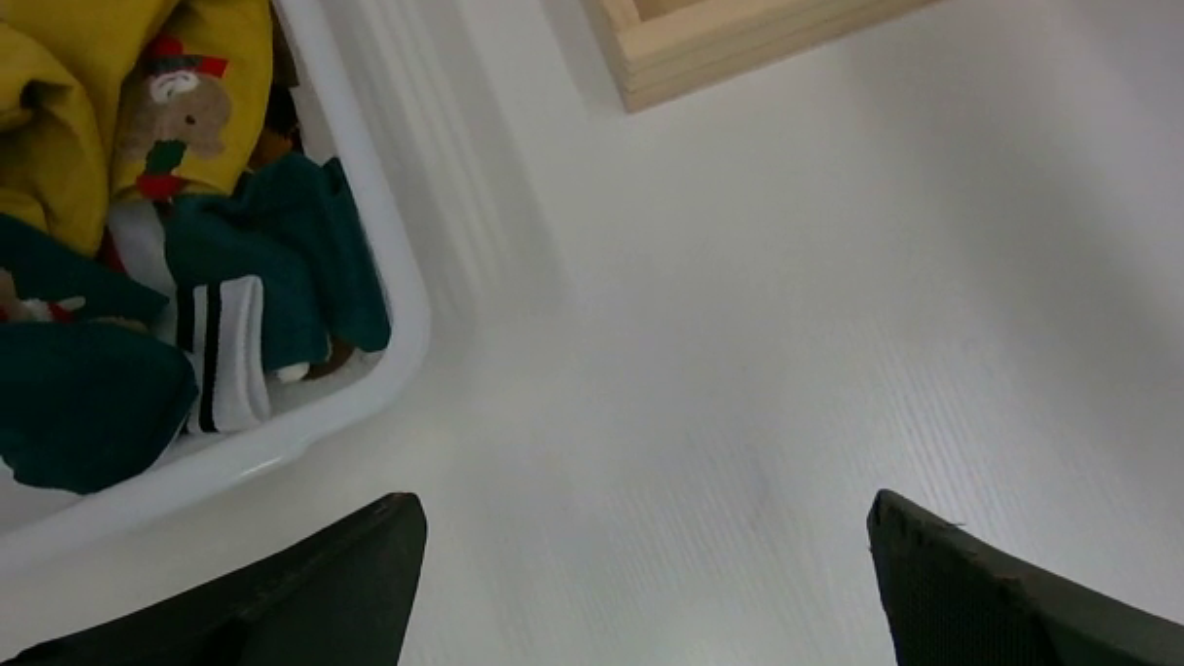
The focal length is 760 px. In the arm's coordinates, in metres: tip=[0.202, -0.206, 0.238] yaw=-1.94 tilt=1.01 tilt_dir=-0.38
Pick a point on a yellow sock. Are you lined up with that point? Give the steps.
Yellow sock: at (170, 104)
Going straight down, the gripper lands at: (640, 517)
Gap right in the picture ≈ -0.202 m
Gap up in the picture ≈ 0.177 m
Picture right, in the arm's axes = (cos(yaw), sin(yaw)) = (cos(-1.94), sin(-1.94)) = (-0.361, -0.933)
Picture up, in the arm's axes = (-sin(yaw), cos(yaw)) = (0.933, -0.361)
Move = gap right × picture right + gap up × picture up = -0.202 × (-0.361, -0.933) + 0.177 × (0.933, -0.361) = (0.238, 0.125) m
Target = tip + move = (0.202, -0.206) + (0.238, 0.125) = (0.440, -0.081) m
Length of the move = √(0.238² + 0.125²) = 0.269 m
Lined up (within 0.02 m)? 0.269 ≥ 0.02, so no
